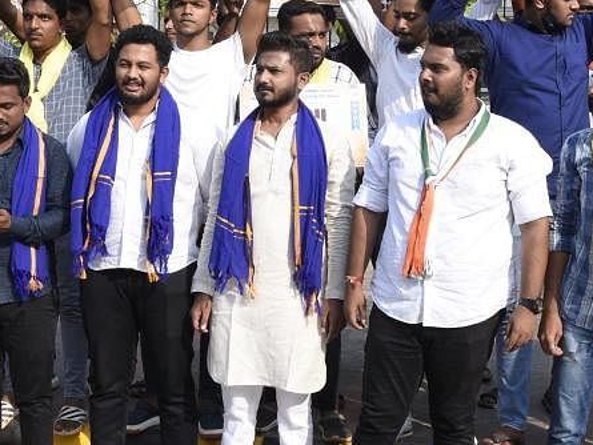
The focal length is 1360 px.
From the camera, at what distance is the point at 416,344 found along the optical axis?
5.15 meters

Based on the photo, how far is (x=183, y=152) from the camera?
219 inches

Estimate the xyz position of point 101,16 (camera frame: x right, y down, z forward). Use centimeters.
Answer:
(-90, -95, 627)

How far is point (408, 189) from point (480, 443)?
1.55m

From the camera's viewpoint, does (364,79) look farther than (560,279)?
Yes

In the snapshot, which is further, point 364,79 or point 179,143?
point 364,79

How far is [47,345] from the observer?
560 centimetres

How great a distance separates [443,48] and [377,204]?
2.15ft

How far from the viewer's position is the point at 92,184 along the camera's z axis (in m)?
5.45

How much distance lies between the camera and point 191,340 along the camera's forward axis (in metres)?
5.55

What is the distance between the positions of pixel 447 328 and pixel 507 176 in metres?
0.60

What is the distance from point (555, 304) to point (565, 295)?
5 centimetres

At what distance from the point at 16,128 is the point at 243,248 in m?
1.06

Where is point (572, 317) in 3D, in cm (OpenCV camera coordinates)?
(103, 35, 512)

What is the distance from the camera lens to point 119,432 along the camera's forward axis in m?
5.67

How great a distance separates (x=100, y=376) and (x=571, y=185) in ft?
6.65

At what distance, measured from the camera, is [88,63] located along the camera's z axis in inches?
250

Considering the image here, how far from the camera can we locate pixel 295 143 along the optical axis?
5.28 m

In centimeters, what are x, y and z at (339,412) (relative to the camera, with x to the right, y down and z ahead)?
(20, 91, 658)

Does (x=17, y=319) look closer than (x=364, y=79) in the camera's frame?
Yes

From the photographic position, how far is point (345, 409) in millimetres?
7202
